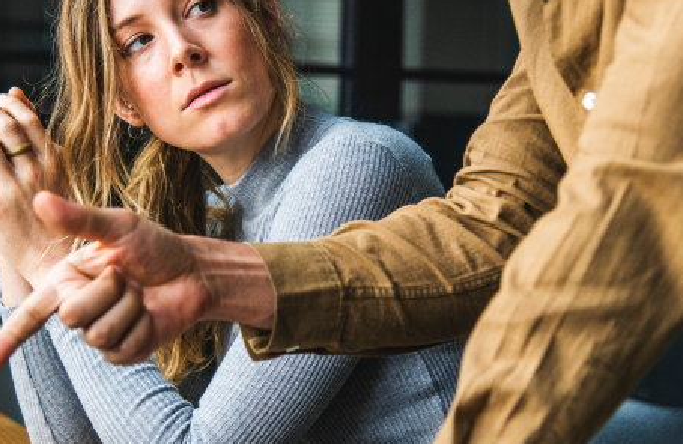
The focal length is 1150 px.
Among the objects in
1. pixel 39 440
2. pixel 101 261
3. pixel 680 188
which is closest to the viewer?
pixel 680 188

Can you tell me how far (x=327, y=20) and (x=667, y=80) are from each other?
99.1 inches

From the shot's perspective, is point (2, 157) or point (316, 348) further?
point (2, 157)

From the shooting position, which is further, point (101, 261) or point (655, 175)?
point (101, 261)

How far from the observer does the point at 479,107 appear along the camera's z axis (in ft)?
10.4

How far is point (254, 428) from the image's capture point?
45.6 inches

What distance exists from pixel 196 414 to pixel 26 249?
31cm

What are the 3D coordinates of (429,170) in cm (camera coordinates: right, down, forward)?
(11, -6, 142)

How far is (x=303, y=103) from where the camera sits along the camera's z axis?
152 cm

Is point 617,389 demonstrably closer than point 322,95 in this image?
Yes

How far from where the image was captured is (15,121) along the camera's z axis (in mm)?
1346

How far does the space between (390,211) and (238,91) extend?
27 cm

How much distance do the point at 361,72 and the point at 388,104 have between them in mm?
112

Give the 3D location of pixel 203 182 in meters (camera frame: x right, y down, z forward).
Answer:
(-0.20, -0.06, 1.63)

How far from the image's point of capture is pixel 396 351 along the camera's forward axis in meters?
0.98

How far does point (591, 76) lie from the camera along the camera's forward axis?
898mm

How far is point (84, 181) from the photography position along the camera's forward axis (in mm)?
1505

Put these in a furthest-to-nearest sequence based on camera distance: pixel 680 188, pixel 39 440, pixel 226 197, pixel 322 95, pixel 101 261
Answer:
pixel 322 95, pixel 226 197, pixel 39 440, pixel 101 261, pixel 680 188

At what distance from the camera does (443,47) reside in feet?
10.3

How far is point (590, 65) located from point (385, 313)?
254 mm

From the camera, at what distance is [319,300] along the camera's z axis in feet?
2.93

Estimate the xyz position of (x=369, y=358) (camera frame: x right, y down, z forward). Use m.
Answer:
(0.03, 0.15, 1.28)

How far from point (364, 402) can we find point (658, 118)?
0.71 meters
